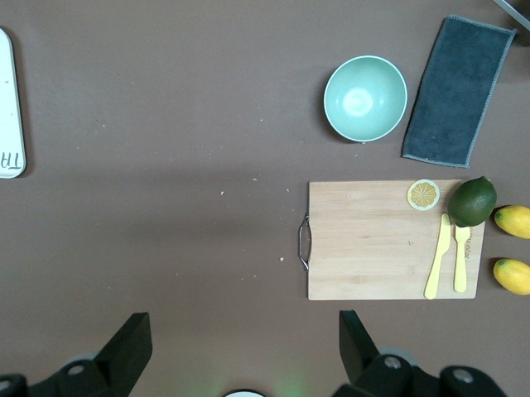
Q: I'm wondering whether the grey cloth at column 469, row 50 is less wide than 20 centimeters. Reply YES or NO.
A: YES
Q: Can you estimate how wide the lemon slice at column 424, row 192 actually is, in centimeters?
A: Maybe 5.7 centimeters.
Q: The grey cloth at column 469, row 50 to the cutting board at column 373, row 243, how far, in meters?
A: They're about 0.371 meters apart.
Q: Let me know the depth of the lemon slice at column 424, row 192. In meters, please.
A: The camera is 0.578 meters from the lemon slice at column 424, row 192.
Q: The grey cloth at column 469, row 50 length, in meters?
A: Roughly 0.238 meters at its longest.
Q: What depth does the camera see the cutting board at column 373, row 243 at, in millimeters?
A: Around 603 millimeters.
